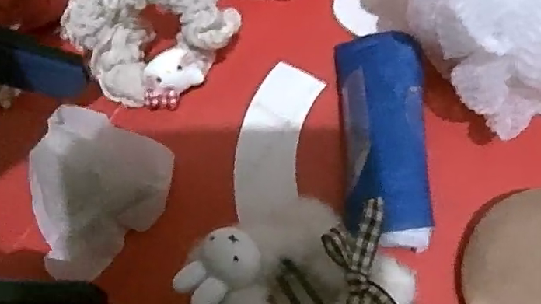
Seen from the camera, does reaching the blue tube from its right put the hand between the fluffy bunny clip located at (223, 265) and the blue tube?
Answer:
No
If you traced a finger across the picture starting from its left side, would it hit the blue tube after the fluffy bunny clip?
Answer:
Yes
